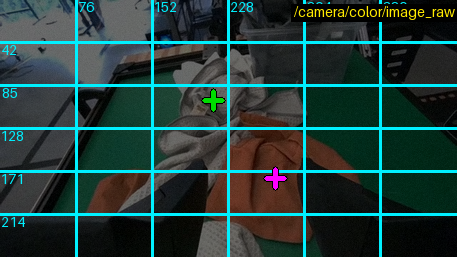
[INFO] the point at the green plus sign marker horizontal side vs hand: left
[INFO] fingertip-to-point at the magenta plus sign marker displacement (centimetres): right by 6, down by 13 and forward by 20
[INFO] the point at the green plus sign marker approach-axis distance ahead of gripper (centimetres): 37
